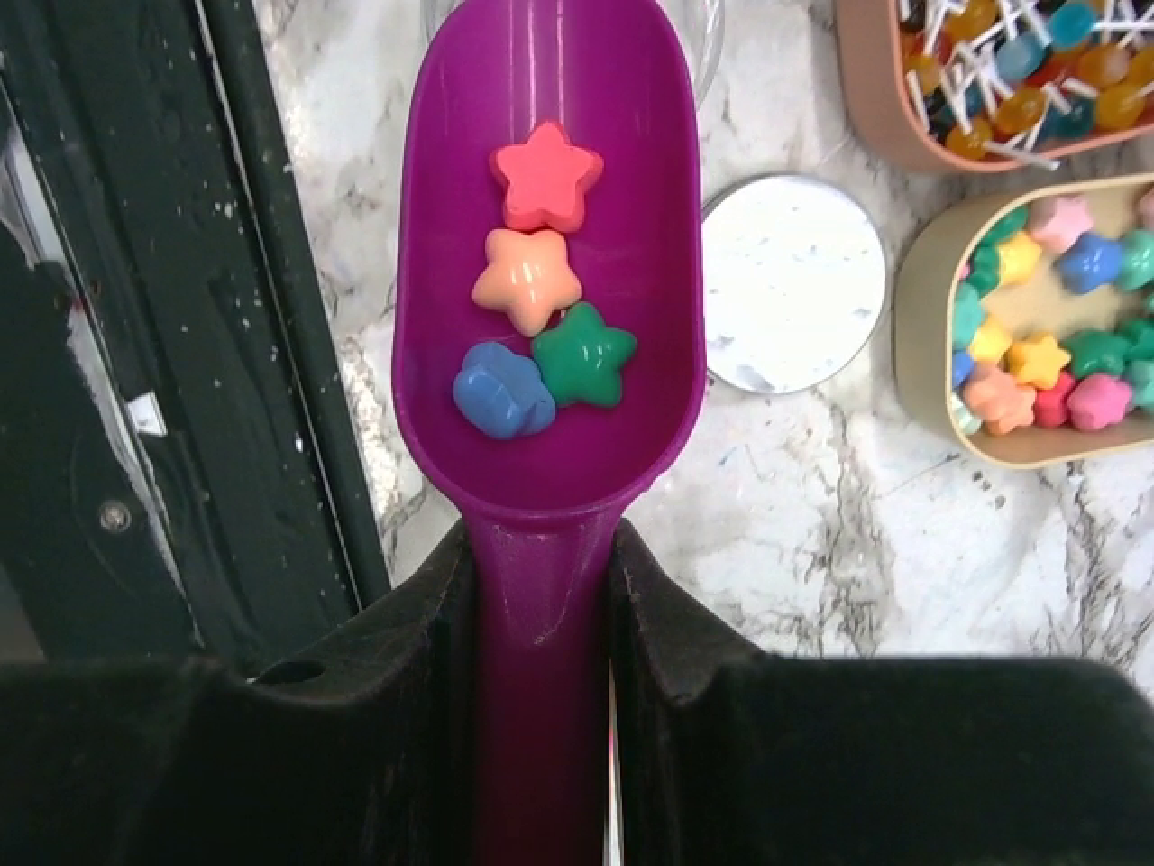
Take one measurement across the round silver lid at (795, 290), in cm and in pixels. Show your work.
Physical span ≈ 8.1 cm
Endpoints: (795, 175), (795, 390)
Apparent span = 390 − 175 = 215 px
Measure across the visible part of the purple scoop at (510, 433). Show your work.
Physical span ≈ 5.0 cm
Endpoints: (402, 433), (687, 433)
Apparent span = 687 − 402 = 285 px
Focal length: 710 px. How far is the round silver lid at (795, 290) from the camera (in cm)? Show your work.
Distance from the camera = focal length × physical span / apparent span = 710 × 8.1 / 215 = 26.7 cm
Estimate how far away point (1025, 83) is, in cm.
24.8
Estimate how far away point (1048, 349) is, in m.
0.280
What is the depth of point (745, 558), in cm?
31.2
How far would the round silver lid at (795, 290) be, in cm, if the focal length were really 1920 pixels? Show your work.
Distance from the camera = focal length × physical span / apparent span = 1920 × 8.1 / 215 = 72.3 cm
